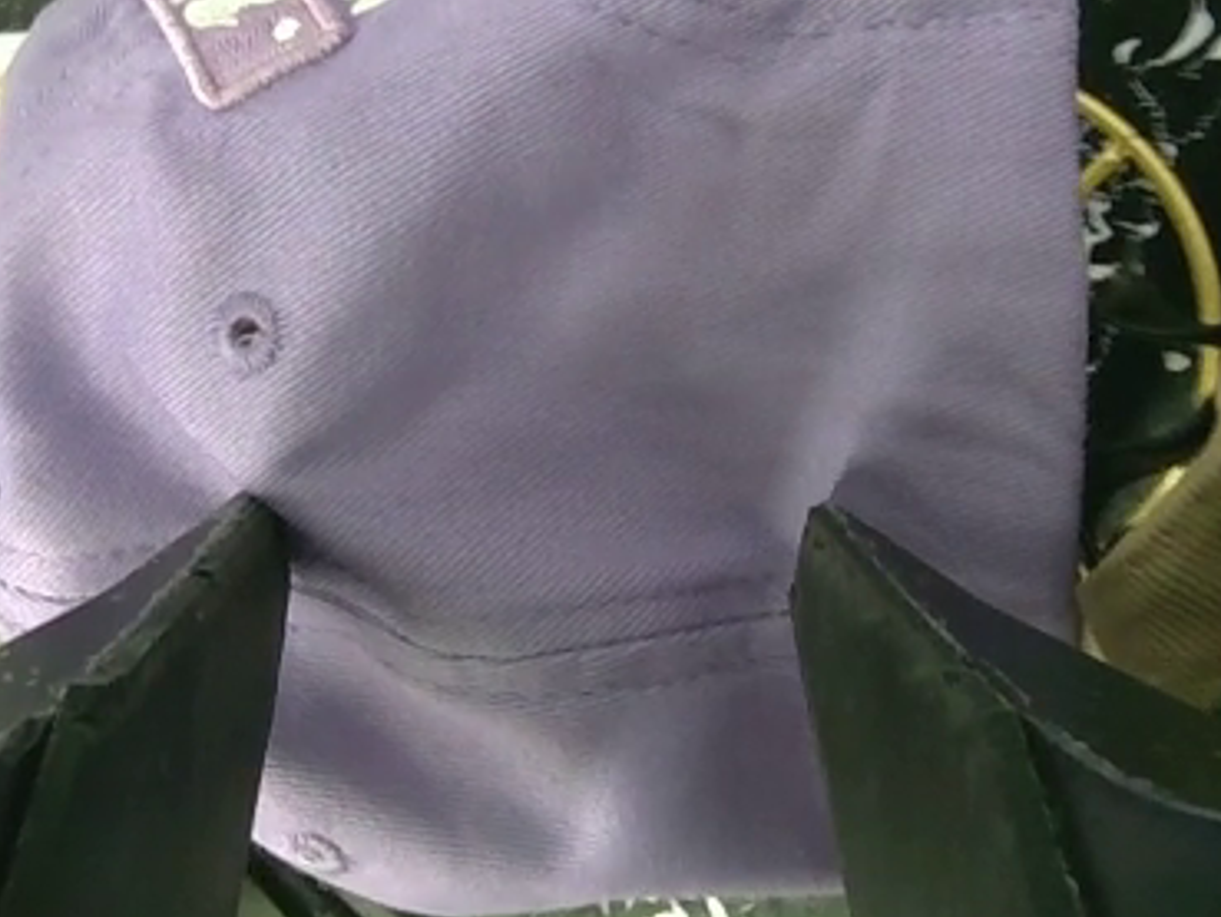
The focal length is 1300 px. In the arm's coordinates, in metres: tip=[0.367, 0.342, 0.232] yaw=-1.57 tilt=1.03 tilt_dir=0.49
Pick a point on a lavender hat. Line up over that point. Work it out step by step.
Lavender hat: pixel (445, 220)
Spot straight below the gripper: (540, 527)
Gap right in the image: about 0.005 m, ignoring height (the point only appears left of the landing spot because of the viewpoint)
Gap up in the image: about 0.033 m
Image right, in the arm's axes = (cos(yaw), sin(yaw)) = (cos(-1.57), sin(-1.57)) = (0.001, -1.000)
Image up, in the arm's axes = (-sin(yaw), cos(yaw)) = (1.000, 0.001)
Move = gap right * image right + gap up * image up = 0.005 * (0.001, -1.000) + 0.033 * (1.000, 0.001) = (0.033, -0.005) m
Target = tip + move = (0.367, 0.342) + (0.033, -0.005) = (0.400, 0.337) m
Length of the move = sqrt(0.033^2 + (-0.005)^2) = 0.033 m
Lined up before moving (within 0.02 m)? 0.033 >= 0.02, so no
